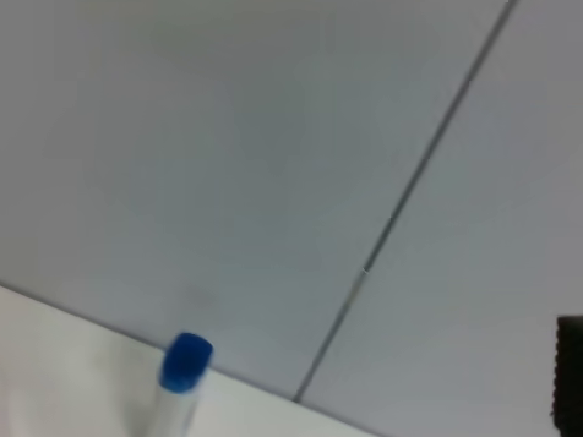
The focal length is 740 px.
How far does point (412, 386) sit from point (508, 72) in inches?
11.37

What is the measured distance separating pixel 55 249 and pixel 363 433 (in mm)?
306

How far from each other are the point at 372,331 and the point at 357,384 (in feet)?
0.227

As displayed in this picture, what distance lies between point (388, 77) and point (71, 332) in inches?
14.61

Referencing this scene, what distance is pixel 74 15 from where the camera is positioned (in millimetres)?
479

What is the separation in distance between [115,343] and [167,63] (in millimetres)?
280

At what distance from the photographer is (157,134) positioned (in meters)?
0.521

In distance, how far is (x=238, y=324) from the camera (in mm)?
621

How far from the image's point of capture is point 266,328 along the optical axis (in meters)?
0.614

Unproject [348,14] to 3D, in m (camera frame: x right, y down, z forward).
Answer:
(0.033, -0.119, 0.429)

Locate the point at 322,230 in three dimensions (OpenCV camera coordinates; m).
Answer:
(0.023, 0.009, 0.534)

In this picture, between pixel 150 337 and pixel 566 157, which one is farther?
pixel 150 337

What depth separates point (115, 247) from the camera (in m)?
0.604

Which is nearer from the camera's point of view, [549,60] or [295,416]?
[549,60]

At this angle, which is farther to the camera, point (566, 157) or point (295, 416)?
point (295, 416)

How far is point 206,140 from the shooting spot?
513 mm

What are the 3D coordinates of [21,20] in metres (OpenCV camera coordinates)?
(-0.176, -0.129, 0.491)

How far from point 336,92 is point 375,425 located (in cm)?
32.9

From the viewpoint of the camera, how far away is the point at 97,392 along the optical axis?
61.3cm

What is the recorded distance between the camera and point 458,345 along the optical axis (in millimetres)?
567

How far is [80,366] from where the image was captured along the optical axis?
0.628m
